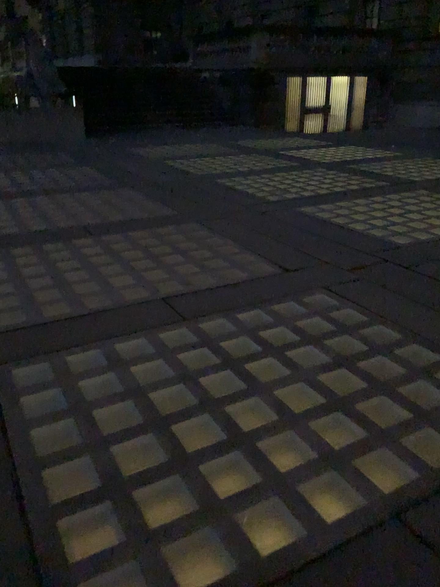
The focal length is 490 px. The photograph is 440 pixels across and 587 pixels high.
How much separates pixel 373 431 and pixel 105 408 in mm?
1196

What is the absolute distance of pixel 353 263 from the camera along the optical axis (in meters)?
3.98

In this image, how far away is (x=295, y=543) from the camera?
62.2 inches

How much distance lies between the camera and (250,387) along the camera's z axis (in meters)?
2.41

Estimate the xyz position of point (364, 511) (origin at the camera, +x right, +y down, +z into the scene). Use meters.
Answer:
(0.51, 0.78, 1.71)

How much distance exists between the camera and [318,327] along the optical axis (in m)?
2.98

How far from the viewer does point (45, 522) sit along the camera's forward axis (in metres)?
1.65

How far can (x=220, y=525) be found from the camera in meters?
1.65

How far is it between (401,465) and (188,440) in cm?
86

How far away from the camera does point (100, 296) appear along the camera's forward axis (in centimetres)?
341

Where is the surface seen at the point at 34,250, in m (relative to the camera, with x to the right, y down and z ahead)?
(-1.61, -0.32, 4.26)

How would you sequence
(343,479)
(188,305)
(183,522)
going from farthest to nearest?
1. (188,305)
2. (343,479)
3. (183,522)

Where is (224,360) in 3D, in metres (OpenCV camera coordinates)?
(0.03, 0.40, 2.65)

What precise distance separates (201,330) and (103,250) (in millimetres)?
1720

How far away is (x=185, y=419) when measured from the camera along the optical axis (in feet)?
7.11

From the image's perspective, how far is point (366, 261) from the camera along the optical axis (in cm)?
403

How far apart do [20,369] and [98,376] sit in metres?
0.43

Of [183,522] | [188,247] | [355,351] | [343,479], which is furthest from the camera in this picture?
[188,247]

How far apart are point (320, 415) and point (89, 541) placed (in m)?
1.10

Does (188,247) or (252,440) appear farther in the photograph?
(188,247)

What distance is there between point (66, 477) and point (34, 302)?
1.69 meters

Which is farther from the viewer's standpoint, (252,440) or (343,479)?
(252,440)

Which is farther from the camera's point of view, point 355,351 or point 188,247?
point 188,247
